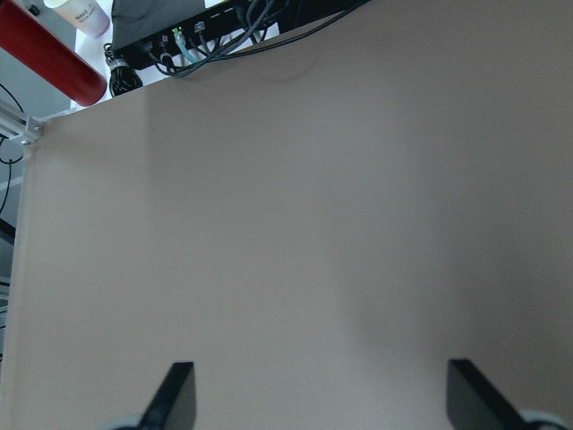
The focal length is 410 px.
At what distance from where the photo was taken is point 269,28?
1.843 ft

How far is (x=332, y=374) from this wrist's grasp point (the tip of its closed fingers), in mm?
237

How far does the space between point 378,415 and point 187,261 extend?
24.9cm

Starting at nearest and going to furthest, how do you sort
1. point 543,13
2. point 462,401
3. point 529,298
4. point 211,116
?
point 462,401 < point 529,298 < point 543,13 < point 211,116

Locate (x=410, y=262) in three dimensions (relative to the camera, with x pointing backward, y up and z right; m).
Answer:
(-0.386, -0.045, 0.112)

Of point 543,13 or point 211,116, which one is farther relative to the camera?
point 211,116

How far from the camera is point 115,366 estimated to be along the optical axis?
45.0cm

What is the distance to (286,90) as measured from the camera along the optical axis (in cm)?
48.9

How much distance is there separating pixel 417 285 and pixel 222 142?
0.274 m

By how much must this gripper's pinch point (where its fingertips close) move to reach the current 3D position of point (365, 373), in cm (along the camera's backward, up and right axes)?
(-21.0, -8.3, 5.5)

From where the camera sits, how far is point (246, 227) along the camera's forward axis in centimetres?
45.2

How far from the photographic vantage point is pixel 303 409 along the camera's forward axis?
1.240 ft

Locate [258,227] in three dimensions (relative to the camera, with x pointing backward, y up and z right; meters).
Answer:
(-0.447, -0.015, -0.035)

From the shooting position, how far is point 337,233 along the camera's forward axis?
418 millimetres

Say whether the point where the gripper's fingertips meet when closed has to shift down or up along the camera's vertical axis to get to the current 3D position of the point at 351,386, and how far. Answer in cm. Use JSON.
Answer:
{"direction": "down", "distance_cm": 9.6}

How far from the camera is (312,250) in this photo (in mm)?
420

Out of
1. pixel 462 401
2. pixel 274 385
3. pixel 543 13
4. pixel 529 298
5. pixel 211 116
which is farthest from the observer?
pixel 211 116

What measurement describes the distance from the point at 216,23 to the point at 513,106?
16.10 inches

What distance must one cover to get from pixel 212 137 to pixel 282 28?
18.5 centimetres

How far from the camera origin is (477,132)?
15.85 inches

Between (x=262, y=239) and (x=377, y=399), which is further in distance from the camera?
(x=262, y=239)

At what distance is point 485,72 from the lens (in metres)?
0.420

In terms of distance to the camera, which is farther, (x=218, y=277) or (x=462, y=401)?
(x=218, y=277)

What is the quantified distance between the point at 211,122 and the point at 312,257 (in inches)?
8.52

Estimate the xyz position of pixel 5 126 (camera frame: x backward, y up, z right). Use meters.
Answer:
(-0.552, 0.117, -0.381)

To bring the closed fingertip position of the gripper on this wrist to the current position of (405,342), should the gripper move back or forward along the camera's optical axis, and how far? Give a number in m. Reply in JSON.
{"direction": "forward", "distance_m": 0.206}

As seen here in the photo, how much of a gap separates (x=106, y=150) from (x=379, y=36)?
0.374 metres
